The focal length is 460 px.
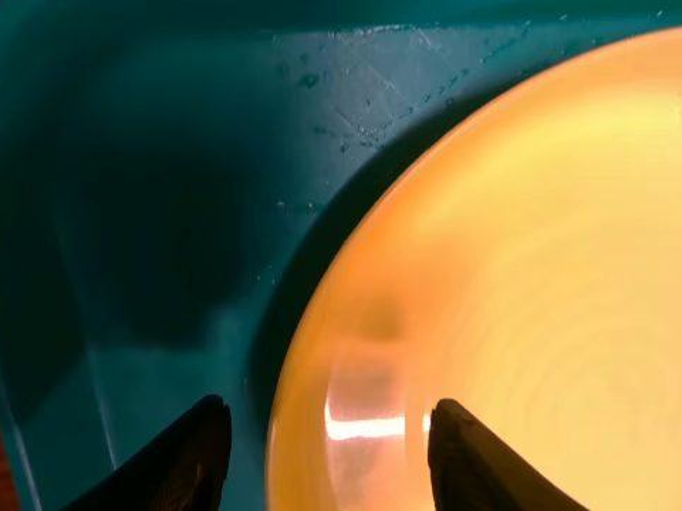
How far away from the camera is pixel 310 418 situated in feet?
0.381

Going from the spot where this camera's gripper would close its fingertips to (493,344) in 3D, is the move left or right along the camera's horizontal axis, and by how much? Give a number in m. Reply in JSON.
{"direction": "right", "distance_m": 0.043}

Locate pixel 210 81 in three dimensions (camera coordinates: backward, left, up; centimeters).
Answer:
(-10.0, 2.8, 3.8)

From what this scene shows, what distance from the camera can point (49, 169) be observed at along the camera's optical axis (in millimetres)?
100

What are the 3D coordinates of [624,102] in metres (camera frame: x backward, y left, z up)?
(-0.108, -0.066, 0.036)

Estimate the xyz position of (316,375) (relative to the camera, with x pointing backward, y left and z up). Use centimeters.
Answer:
(-11.4, 0.6, -3.0)

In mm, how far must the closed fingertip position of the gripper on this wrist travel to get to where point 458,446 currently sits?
29

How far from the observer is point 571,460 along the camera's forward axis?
0.431 ft

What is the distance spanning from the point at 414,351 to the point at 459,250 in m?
0.028

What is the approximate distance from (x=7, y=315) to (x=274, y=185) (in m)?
0.070

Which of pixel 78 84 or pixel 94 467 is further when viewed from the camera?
pixel 94 467

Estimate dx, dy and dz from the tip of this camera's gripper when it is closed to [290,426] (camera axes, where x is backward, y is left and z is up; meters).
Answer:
(-0.019, 0.009, -0.008)

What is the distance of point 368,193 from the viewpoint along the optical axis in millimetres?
110

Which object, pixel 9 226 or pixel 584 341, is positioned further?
pixel 584 341

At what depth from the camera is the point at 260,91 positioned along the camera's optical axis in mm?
101

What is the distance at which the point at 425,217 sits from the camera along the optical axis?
109mm

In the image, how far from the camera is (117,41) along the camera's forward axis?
9.5 cm

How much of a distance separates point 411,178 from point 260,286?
4.4 centimetres

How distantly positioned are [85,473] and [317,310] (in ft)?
0.248

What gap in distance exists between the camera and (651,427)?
0.132 metres

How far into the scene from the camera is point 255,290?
0.366 ft

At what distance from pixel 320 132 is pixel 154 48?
0.039 meters

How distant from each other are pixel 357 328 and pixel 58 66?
0.088 m

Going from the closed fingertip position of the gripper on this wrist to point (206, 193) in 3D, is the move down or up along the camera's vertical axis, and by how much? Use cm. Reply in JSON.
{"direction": "up", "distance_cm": 4.8}

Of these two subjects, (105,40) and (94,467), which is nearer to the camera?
(105,40)
